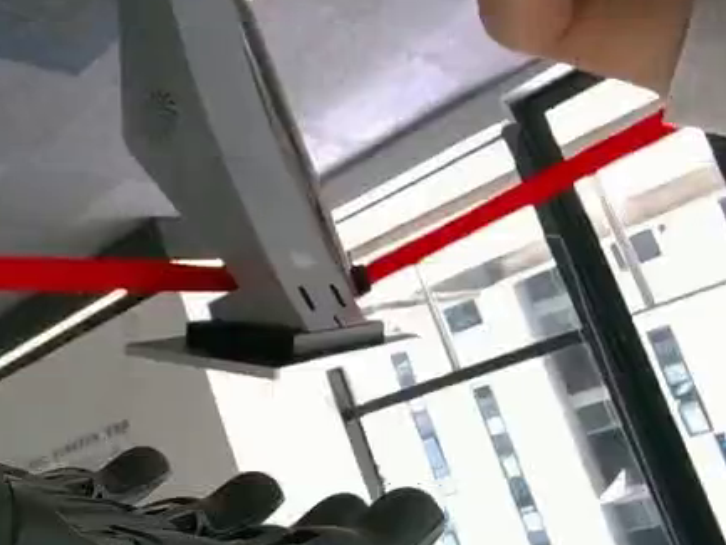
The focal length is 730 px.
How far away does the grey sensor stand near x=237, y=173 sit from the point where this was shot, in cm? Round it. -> ~126 centimetres
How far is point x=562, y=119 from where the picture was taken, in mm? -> ~3697 millimetres
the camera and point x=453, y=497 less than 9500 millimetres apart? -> Yes
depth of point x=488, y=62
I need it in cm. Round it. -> ~317 centimetres
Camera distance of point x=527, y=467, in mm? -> ~3742 millimetres
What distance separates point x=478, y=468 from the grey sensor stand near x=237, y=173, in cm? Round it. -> ~297 centimetres
